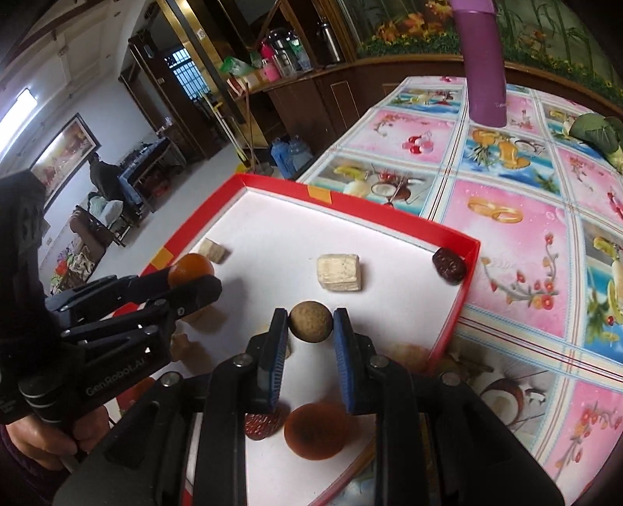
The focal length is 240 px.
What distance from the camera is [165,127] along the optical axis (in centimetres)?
315.1

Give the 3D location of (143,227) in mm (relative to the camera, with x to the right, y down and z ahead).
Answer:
(-2268, -408, 2714)

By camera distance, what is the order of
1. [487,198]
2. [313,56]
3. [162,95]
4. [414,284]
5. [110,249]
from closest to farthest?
[414,284] < [487,198] < [313,56] < [162,95] < [110,249]

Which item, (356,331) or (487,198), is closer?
(356,331)

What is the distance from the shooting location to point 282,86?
4.000ft

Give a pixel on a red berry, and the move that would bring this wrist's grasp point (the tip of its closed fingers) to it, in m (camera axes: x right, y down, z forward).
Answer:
[261, 424], offset (-0.028, 0.060, -0.019)

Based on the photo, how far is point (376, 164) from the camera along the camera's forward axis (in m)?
0.249

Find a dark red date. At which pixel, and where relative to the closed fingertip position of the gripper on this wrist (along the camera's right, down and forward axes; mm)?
(448, 265), offset (88, -31, 6)

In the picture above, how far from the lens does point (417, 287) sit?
147mm

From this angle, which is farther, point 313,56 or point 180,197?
point 180,197

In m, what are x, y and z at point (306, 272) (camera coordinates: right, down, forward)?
(-0.001, 0.012, 0.183)

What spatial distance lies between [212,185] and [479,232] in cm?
273.9

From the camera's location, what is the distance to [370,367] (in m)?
0.073

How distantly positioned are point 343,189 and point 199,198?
2.572 meters

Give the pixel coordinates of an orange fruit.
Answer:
(315, 428)

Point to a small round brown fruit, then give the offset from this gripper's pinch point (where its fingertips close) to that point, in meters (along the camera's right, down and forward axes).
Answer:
[310, 321], offset (0.000, -0.005, -0.015)

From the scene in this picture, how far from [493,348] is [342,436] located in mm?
102

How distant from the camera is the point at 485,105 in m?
0.212

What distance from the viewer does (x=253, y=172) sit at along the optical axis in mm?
1964

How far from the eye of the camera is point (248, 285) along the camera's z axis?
194mm

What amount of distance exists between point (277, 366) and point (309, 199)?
6.57 inches
